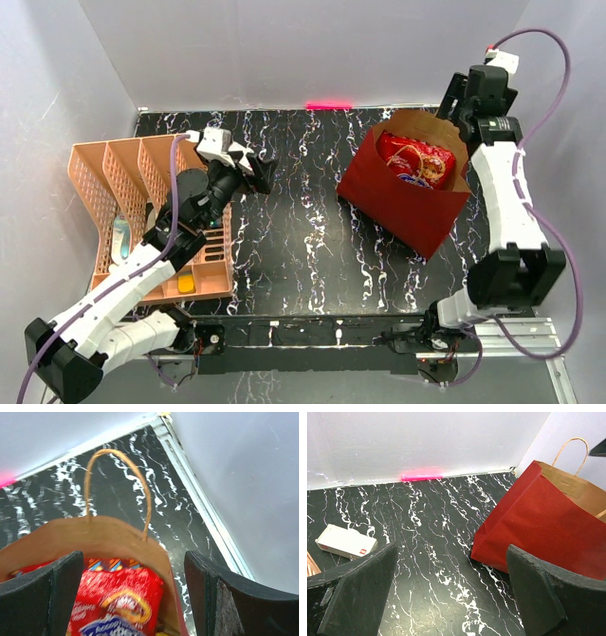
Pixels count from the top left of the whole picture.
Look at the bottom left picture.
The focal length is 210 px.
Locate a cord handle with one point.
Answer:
(118, 481)

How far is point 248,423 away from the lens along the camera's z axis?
0.985ft

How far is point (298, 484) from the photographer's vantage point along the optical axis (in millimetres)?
254

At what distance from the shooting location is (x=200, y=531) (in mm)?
460

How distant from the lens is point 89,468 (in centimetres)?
50.3

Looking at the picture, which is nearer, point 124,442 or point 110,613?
point 110,613

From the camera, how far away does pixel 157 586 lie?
0.267m

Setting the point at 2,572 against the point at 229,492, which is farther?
the point at 229,492

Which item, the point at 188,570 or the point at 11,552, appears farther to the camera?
the point at 11,552

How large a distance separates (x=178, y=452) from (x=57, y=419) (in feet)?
0.919

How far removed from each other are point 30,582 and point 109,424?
50.5 cm

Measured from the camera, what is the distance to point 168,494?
48.4 cm

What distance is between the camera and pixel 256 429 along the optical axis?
28.9 cm

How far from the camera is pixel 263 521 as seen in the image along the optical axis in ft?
1.136

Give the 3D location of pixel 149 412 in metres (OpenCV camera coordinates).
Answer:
(0.000, -0.282, 0.534)

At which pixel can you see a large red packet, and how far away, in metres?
(116, 606), 0.263 metres

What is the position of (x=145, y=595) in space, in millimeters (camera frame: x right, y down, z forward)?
(-5, 91, 262)

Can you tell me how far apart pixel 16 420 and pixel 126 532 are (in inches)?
13.73

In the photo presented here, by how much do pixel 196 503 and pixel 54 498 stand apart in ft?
1.084
